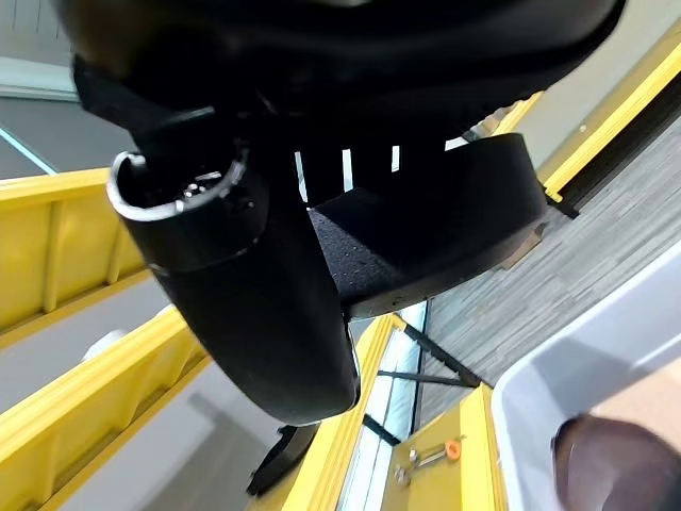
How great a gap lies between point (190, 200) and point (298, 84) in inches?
1.05

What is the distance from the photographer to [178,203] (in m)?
0.06

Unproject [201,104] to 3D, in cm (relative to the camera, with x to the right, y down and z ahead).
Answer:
(-2.2, -2.6, 5.2)

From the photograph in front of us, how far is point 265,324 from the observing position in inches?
2.74

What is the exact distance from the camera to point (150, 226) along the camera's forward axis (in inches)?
2.21

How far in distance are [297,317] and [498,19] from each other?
62 mm

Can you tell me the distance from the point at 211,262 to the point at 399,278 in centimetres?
4.3

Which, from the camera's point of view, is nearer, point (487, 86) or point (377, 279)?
point (487, 86)

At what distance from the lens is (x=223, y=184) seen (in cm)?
5.7

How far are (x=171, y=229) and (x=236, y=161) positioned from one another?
1.7 centimetres

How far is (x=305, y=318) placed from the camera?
71 mm

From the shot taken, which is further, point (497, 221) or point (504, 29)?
point (497, 221)

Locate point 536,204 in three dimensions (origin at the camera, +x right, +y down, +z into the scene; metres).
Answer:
(0.049, -0.015, 0.080)

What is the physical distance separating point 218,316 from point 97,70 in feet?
0.15

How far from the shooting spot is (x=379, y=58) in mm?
49

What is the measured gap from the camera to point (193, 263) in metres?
0.06

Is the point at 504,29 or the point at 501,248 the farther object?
the point at 501,248

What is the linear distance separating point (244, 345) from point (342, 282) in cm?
2.8

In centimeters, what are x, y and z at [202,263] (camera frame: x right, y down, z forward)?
(-2.6, 0.0, 6.0)

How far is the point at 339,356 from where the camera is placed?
0.262 ft

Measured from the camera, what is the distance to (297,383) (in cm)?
7.9
